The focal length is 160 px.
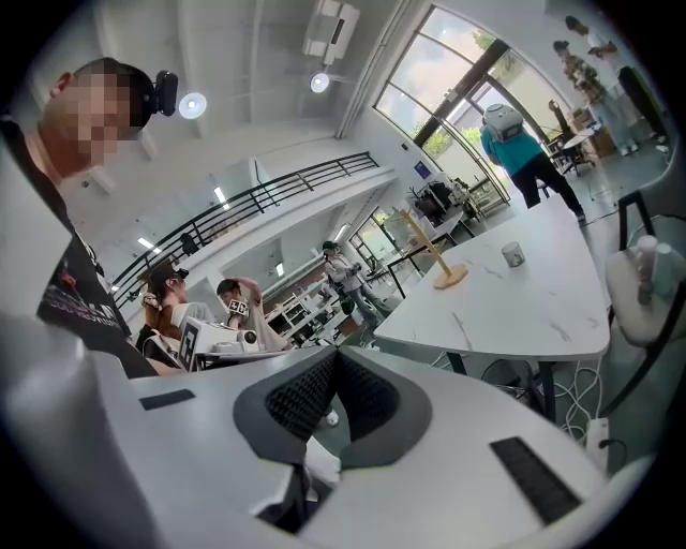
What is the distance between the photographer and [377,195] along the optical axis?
16.538 ft

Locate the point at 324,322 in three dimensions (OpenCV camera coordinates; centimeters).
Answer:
(-36.7, 119.9, 358.9)

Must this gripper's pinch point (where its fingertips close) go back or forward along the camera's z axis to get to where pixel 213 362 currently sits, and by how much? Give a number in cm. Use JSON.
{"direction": "forward", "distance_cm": 3.6}

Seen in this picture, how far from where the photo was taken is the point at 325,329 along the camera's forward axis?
318.5cm

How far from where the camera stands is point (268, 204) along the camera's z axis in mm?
3285

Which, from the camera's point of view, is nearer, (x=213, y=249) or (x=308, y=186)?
(x=213, y=249)

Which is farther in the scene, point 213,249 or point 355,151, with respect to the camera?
point 355,151

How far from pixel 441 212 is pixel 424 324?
170.69 inches

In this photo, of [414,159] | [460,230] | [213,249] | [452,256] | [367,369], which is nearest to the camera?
[367,369]

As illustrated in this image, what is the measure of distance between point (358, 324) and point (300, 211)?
268.0 cm

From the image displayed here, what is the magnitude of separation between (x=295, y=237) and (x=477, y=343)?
13.315ft

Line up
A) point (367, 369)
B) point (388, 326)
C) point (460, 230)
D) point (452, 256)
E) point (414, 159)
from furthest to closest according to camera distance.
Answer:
1. point (414, 159)
2. point (460, 230)
3. point (452, 256)
4. point (388, 326)
5. point (367, 369)

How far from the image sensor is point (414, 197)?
13.003 feet

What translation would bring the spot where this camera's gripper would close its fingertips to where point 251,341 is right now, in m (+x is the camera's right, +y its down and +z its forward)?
(-0.114, 0.045, 0.088)

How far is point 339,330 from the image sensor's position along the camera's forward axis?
337.3 cm

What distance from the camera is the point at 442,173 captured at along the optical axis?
330.3 cm

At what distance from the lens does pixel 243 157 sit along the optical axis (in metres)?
3.27

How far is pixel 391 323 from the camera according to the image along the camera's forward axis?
63.8 centimetres

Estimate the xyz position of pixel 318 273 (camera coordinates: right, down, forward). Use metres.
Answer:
(-0.457, 0.088, 3.424)

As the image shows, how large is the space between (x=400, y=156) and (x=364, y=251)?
3.11 metres

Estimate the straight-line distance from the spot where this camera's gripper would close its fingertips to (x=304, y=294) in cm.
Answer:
300.9

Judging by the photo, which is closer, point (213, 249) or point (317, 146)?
point (213, 249)

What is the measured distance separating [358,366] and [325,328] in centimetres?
335.7

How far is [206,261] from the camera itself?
2459 millimetres

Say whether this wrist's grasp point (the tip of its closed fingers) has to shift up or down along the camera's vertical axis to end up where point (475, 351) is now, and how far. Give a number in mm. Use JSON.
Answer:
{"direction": "down", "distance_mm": 106}

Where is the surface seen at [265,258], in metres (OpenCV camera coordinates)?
(-1.879, -0.273, 3.840)

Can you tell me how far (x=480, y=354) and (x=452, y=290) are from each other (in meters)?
0.31
